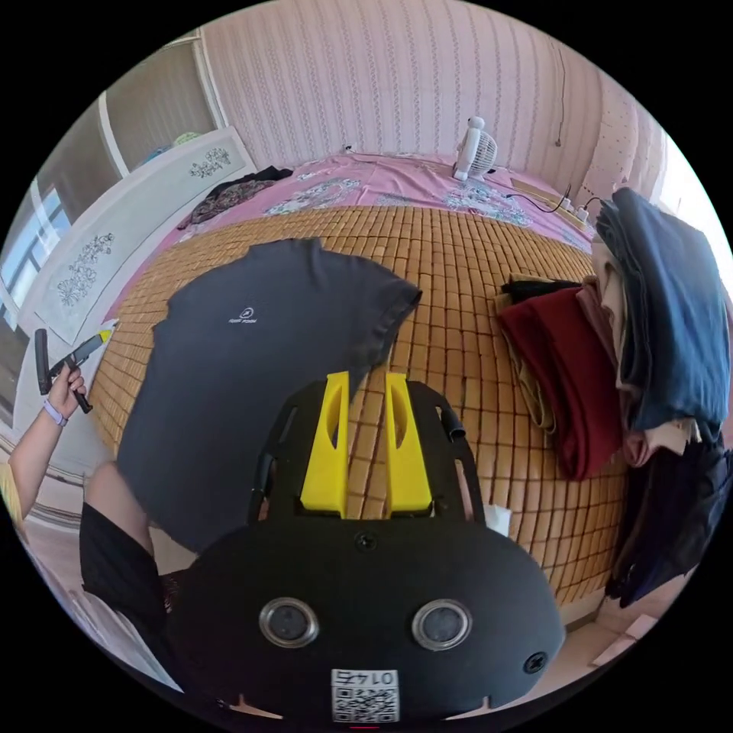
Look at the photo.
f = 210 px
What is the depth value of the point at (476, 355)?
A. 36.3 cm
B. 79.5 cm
A
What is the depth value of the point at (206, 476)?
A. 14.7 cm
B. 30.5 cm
B
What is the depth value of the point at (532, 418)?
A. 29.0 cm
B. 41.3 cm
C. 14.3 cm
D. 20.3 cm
A
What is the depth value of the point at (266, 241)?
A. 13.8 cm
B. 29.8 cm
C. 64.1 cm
C
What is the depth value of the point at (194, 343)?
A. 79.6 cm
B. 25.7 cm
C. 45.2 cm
C
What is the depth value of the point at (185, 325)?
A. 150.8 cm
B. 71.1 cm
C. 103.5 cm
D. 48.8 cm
D
